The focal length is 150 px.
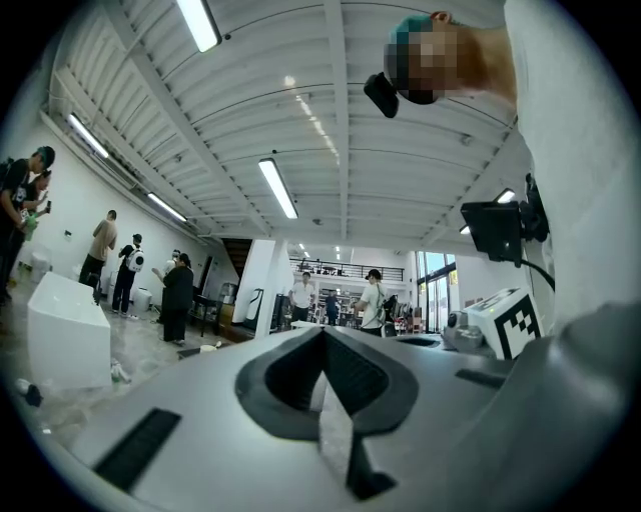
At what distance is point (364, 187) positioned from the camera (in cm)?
197.9

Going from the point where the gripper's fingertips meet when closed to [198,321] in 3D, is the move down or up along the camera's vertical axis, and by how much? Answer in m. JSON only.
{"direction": "down", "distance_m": 1.426}

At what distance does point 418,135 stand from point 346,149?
77.2 cm

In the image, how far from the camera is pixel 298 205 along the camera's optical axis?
8.301ft

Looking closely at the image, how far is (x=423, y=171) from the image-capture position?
4.979ft

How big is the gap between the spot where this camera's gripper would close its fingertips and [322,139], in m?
1.804

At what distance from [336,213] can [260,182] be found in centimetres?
135.3

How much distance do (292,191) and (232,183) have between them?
3.166 feet

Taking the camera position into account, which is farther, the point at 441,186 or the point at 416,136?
the point at 441,186

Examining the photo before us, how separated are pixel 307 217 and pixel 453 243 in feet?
10.542

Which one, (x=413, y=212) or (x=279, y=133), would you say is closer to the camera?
(x=279, y=133)

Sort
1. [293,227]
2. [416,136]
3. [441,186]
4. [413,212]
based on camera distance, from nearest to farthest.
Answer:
[416,136], [441,186], [413,212], [293,227]

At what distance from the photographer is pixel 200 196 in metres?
2.318

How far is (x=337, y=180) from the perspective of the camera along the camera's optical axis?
192.4 cm

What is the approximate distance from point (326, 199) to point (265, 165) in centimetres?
111.4

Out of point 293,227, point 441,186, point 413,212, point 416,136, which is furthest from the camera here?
point 293,227

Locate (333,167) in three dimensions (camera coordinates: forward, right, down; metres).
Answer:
(1.723, 0.136, -1.099)

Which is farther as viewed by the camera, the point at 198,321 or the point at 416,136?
the point at 198,321

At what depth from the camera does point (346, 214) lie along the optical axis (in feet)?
7.813

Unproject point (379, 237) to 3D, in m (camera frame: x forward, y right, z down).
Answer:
(3.055, 1.198, -0.380)

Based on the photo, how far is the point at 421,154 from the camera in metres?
1.324

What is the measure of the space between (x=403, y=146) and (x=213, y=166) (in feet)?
7.708

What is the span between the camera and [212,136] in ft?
4.214

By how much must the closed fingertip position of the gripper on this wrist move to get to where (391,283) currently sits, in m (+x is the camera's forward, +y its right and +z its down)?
(3.794, 1.885, 0.719)

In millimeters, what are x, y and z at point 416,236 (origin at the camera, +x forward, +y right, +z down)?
(2905, 2000, -405)

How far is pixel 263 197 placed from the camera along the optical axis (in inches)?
93.47

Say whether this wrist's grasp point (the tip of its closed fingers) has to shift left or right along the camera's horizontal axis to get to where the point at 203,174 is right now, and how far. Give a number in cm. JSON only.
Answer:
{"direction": "left", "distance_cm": 184.6}
